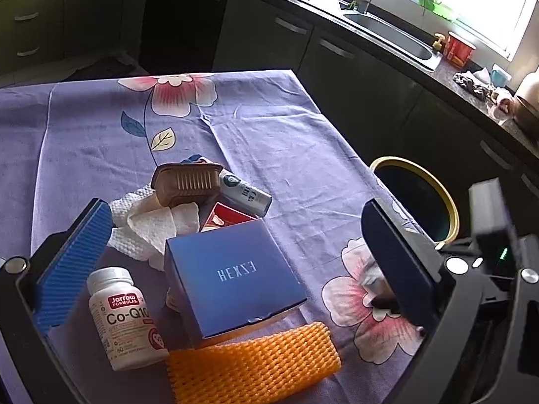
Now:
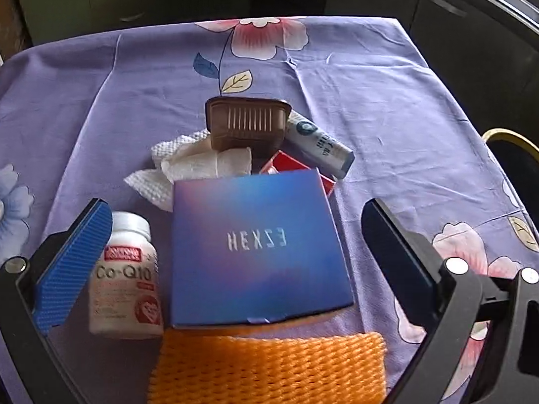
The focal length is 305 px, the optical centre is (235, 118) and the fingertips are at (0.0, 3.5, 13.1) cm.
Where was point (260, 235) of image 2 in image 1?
[238, 268]
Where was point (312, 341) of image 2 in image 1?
[275, 336]
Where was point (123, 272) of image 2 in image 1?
[130, 314]
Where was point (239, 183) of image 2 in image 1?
[211, 236]
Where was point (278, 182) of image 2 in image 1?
[239, 232]
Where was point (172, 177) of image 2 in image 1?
[140, 232]
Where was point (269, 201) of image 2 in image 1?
[237, 245]
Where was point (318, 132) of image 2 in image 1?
[242, 183]
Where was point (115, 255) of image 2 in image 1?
[119, 303]
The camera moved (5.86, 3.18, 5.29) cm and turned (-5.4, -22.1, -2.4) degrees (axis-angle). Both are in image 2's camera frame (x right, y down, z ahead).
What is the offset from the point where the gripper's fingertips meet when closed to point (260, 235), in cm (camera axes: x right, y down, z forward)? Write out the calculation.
Match in image 1: (238, 268)
Lens distortion: large, but it mostly cancels out here
Without the rotation = (238, 268) rotated by (5.4, 22.1, 2.4) degrees = (353, 246)
Parallax in x = 353 - 260 = 93 px
Pixels from centre = 353 - 235 = 118 px
Depth = (focal length * move right - pixels from centre * move ahead) / parallax = (305 * 5.86 - 118 * 5.29) / 93 = (1787.3 - 624.22) / 93 = 1163.08 / 93 = 12.5 cm
Right of the camera ~ 1.1 cm
Down from the camera ~ 5.2 cm
From the fingertips = (right, down, depth) - fingertips = (1.1, 5.2, 12.5) - (0.0, 3.5, 13.1) = (1.1, 1.7, -0.6) cm
Between the fingers? maybe
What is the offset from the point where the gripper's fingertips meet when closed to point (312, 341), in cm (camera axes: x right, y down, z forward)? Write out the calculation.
Match in image 1: (275, 336)
Lens distortion: too large to triangulate
Depth ~ 14.4 cm
Right of the camera ~ 4.7 cm
Down from the camera ~ 13.6 cm
From the fingertips = (right, down, depth) - fingertips = (4.7, 13.6, 14.4) - (0.0, 3.5, 13.1) = (4.7, 10.1, 1.3) cm
Between the fingers? no
